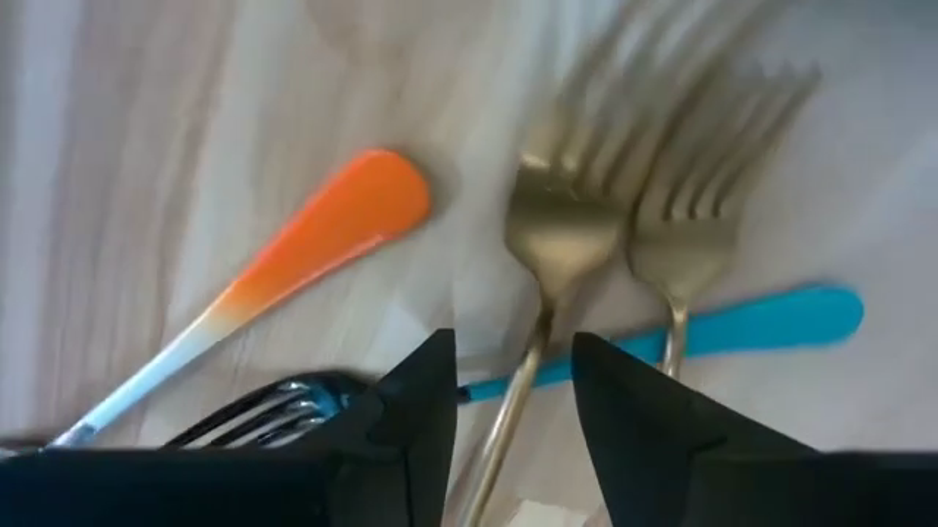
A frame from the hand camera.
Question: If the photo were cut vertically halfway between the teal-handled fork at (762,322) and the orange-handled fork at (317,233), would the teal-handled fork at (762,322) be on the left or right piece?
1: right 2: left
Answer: 1

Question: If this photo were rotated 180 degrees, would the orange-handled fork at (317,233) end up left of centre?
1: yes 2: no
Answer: 2

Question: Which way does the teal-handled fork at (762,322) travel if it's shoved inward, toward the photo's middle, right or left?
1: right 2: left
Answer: 2

